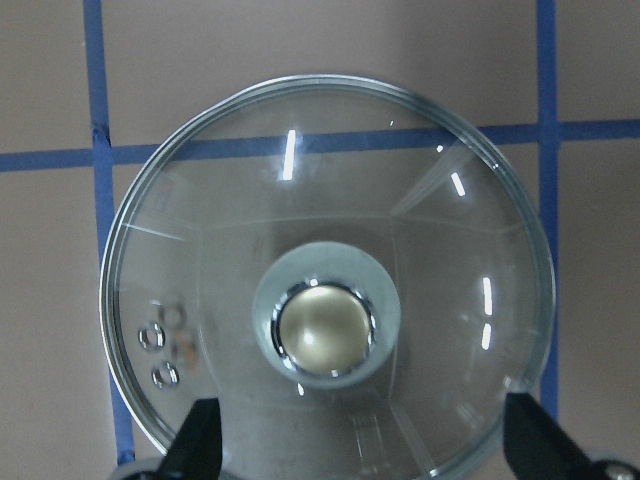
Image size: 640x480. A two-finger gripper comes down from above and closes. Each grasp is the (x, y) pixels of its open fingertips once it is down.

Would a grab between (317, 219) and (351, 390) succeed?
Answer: Yes

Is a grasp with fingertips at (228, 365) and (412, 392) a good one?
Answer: No

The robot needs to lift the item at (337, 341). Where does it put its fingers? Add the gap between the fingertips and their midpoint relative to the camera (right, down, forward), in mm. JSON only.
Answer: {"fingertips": [[233, 298], [421, 316]], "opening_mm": 90, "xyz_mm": [1, 33, 221]}

